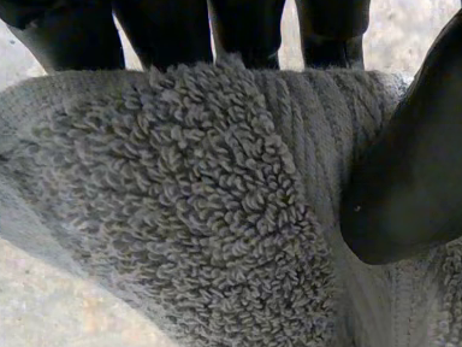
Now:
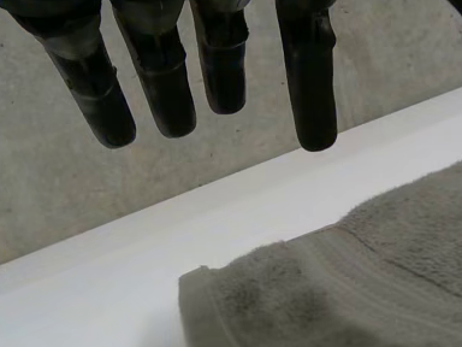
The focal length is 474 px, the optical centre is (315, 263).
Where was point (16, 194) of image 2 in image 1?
out of view
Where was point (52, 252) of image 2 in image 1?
out of view
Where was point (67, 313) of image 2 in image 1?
out of view
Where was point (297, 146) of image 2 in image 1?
out of view
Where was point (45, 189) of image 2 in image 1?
out of view
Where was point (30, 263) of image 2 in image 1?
out of view
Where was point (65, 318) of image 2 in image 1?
out of view
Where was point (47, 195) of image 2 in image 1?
out of view
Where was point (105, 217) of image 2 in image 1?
out of view
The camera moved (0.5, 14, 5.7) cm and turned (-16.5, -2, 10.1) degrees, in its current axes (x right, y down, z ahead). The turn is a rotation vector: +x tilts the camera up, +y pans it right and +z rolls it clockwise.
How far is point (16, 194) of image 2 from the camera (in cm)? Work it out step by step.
Same point in image 1: out of view, so can't triangulate
Depth by eye ≈ 54.8 cm
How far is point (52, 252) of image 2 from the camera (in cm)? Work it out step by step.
Same point in image 1: out of view, so can't triangulate
Depth by eye ≈ 55.1 cm
